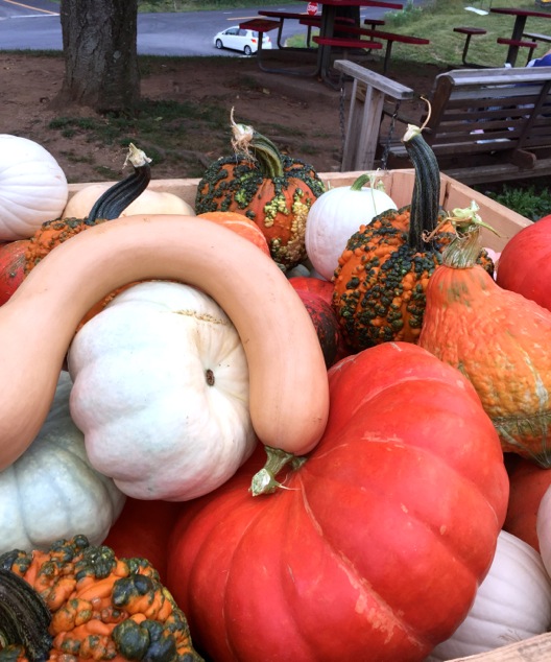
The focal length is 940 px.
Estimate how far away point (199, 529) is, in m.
0.953
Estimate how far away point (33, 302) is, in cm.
92.6
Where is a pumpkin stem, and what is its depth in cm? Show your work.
Location: (423, 188)
Edges: (417, 126), (424, 251)
Apparent size = √((424 − 417)² + (251 − 126)²) = 125 px
Actual size ≈ 15.2 cm
Distance from the camera = focal length × actual size / apparent size = 940 × 15.2 / 125 = 114.3 cm
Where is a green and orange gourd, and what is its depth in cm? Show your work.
Location: (393, 261)
Edges: (356, 351), (433, 152)
Apparent size = √((433 − 356)² + (351 − 152)²) = 213 px
Actual size ≈ 26.4 cm
Distance from the camera = focal length × actual size / apparent size = 940 × 26.4 / 213 = 116.5 cm
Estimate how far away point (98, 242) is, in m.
0.964
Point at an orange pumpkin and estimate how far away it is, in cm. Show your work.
Location: (239, 227)
Edges: (204, 212), (267, 242)
Apparent size = √((267 − 204)² + (242 − 212)²) = 70 px
Actual size ≈ 9.6 cm
Distance from the camera = focal length × actual size / apparent size = 940 × 9.6 / 70 = 128.9 cm
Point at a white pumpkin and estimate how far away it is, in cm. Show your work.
Location: (162, 392)
Edges: (141, 283), (183, 498)
Apparent size = √((183 − 141)² + (498 − 283)²) = 219 px
Actual size ≈ 21.5 cm
Distance from the camera = focal length × actual size / apparent size = 940 × 21.5 / 219 = 92.3 cm
